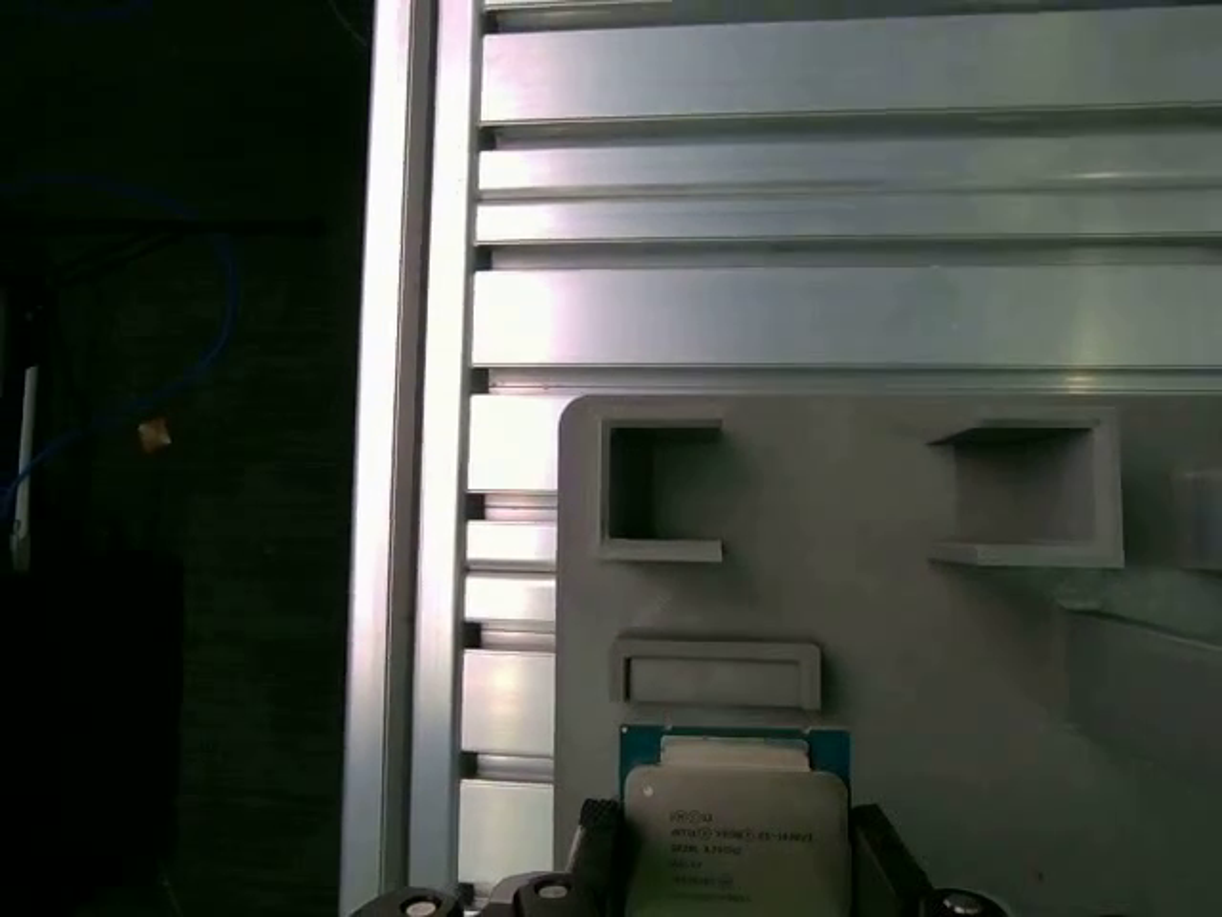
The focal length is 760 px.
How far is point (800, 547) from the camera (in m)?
0.22
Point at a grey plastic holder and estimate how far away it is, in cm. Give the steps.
Location: (701, 673)
Edges: (611, 669), (819, 677)
Size in the image = √((819 − 611)² + (677 − 669)²) = 208 px
Physical size ≈ 5.7 cm
Depth = focal length × physical size ÷ size in the image = 760 × 5.7 ÷ 208 = 20.8 cm
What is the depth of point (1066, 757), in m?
0.21
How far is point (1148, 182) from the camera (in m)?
0.22
